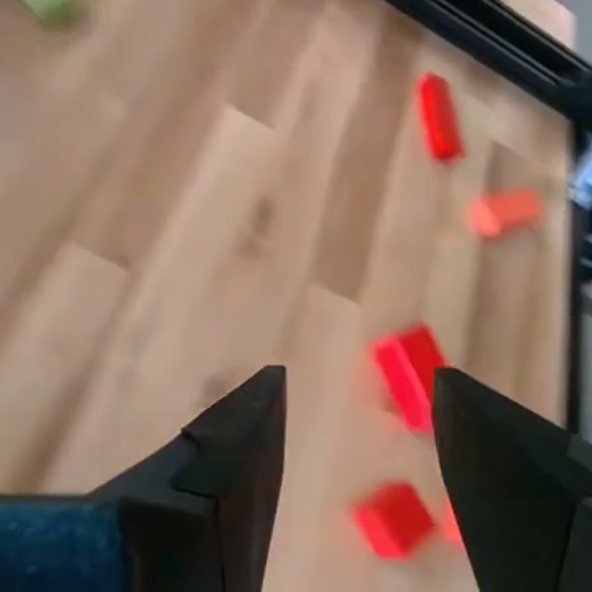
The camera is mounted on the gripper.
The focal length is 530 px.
Question: Could the gripper sweep through the whole left half of the photo and hit the red block at 393,520?
Answer: No.

Question: Of the orange block at 500,212 or the red block at 393,520, which would a right-moving sweep hit last?
Answer: The orange block.

Question: Suppose I mirror this picture across its horizontal axis. Would the orange block at 500,212 then appear on the left or right?
Answer: Right.

Question: Suppose a depth-based mist overlay is applied to the picture. Which of the red block at 393,520 or the orange block at 500,212 would be hidden less by the mist?
Answer: The red block.

Question: To close the horizontal gap between the red-orange rectangular block at 434,92 and the gripper by moving only the red-orange rectangular block at 434,92, should it be shifted right or left?
Answer: Left.

